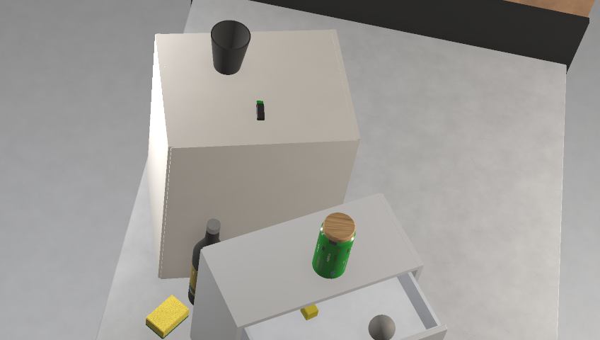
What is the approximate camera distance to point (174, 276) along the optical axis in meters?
3.044

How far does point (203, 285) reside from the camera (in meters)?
2.726

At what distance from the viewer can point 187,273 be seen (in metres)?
3.040

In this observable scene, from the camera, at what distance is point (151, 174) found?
122.30 inches

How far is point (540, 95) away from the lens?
355.3 cm

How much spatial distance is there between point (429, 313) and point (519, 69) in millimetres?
1137

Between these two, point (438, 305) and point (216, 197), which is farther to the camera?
point (438, 305)

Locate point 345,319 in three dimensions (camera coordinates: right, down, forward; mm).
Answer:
(97, 315, 2716)

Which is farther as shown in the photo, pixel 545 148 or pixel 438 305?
pixel 545 148

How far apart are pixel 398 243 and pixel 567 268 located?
1.760m

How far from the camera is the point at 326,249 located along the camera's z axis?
2583mm

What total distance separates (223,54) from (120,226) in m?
1.627

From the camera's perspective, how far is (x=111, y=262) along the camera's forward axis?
4.132 meters

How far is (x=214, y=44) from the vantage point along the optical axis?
2699 millimetres

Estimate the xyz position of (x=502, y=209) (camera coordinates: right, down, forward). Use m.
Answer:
(0.521, 0.101, 3.300)

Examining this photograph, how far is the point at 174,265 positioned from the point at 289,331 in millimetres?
438

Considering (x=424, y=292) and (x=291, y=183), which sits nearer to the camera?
(x=291, y=183)
